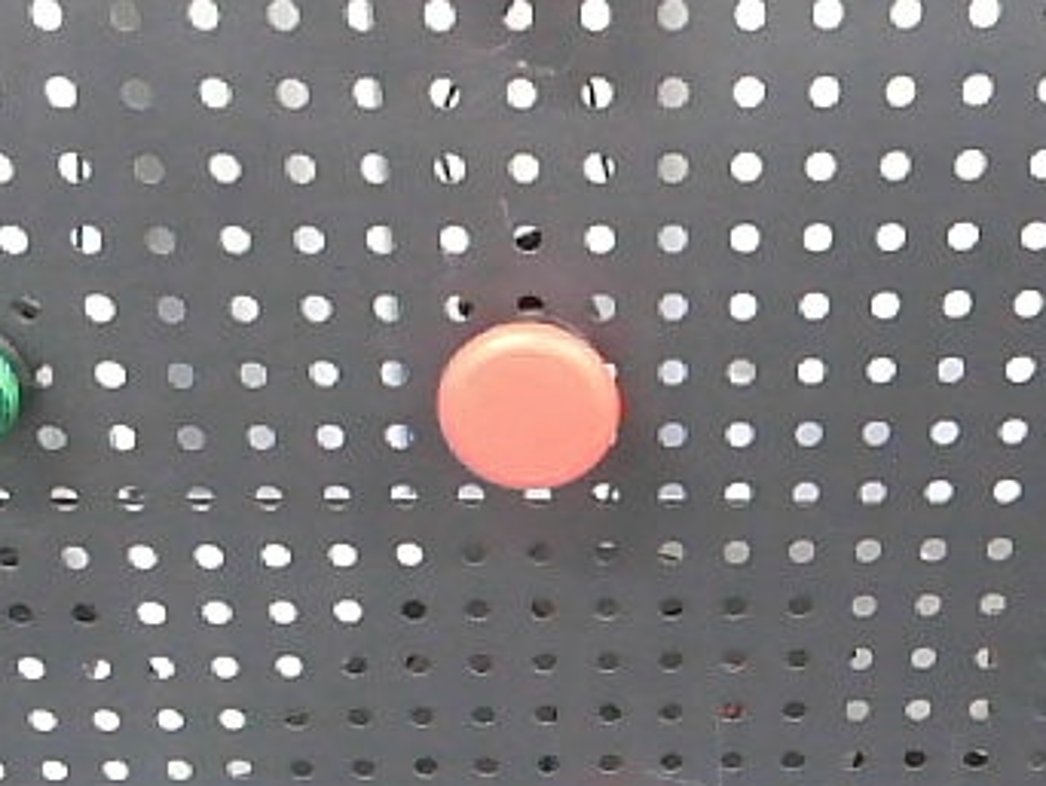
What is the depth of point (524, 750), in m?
0.387
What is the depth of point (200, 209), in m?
0.322
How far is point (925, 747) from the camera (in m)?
0.388
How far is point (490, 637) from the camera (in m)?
0.372
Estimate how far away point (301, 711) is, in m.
0.379
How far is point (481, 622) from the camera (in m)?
0.370
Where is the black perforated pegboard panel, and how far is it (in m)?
(414, 484), 0.353 m
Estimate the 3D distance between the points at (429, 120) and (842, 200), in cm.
8.9
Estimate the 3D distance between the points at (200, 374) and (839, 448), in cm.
14.6
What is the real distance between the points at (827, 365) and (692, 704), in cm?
9.8
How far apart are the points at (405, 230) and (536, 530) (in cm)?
7.9
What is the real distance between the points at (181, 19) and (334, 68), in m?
0.032
